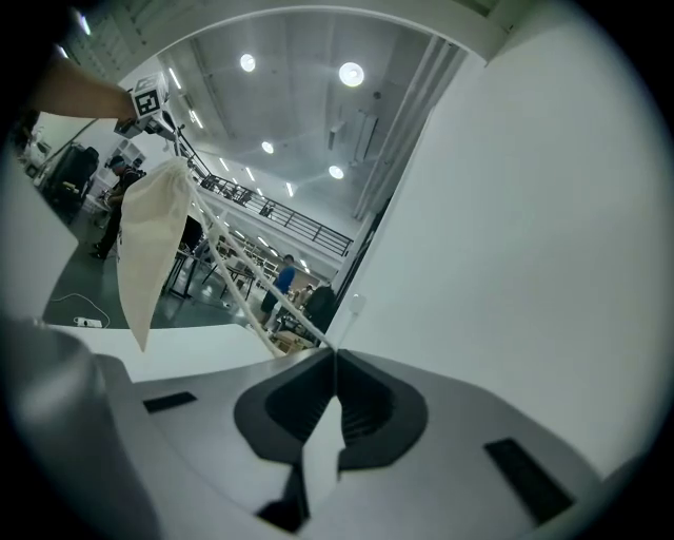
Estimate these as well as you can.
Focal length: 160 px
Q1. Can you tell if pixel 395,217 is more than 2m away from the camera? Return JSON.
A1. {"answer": false}

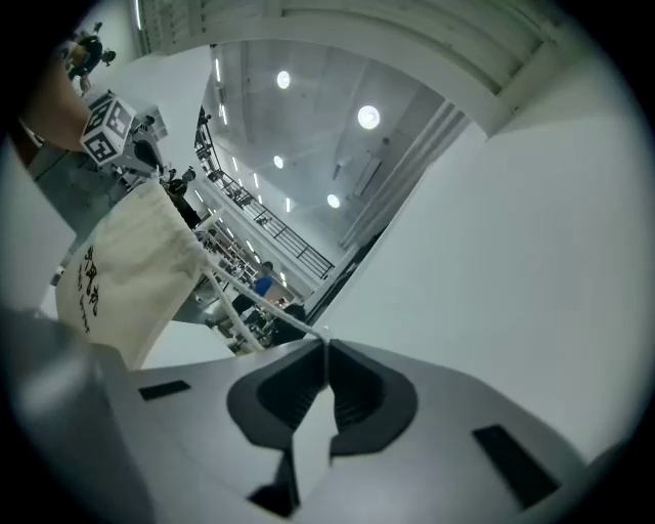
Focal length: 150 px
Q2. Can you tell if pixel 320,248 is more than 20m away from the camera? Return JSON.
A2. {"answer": false}

